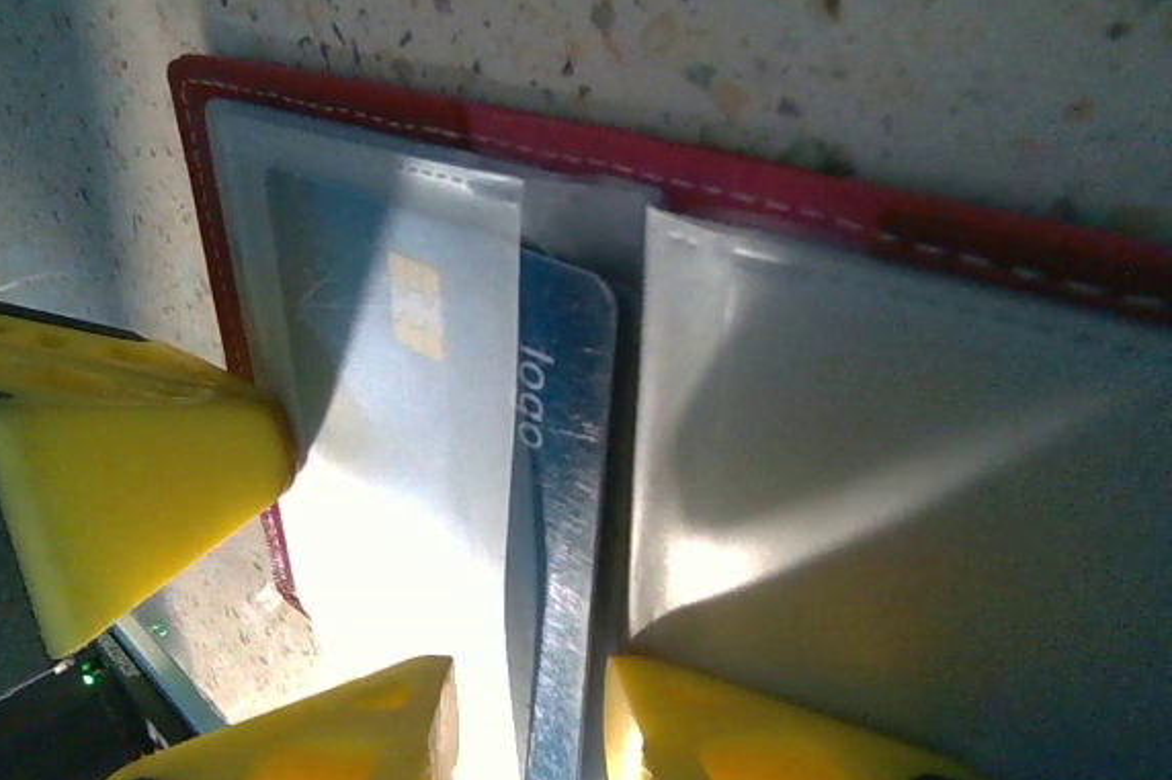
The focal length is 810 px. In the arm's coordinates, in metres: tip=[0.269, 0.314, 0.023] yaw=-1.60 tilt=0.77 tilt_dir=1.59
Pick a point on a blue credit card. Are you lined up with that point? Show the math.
Blue credit card: pixel (560, 512)
Where the gripper would land, going straight down: (565, 666)
Offset right in the picture ≈ -0.001 m
Offset up in the picture ≈ 0.022 m
Picture right, in the arm's axes = (cos(yaw), sin(yaw)) = (cos(-1.60), sin(-1.60)) = (-0.029, -1.000)
Picture up, in the arm's axes = (-sin(yaw), cos(yaw)) = (1.000, -0.029)
Move = offset right × picture right + offset up × picture up = -0.001 × (-0.029, -1.000) + 0.022 × (1.000, -0.029) = (0.022, 0.000) m
New position = tip + move = (0.269, 0.314) + (0.022, 0.000) = (0.291, 0.314) m
Distance to move = √(0.022² + 0.000²) = 0.022 m
Lined up (within 0.02 m)? 0.022 ≥ 0.02, so no
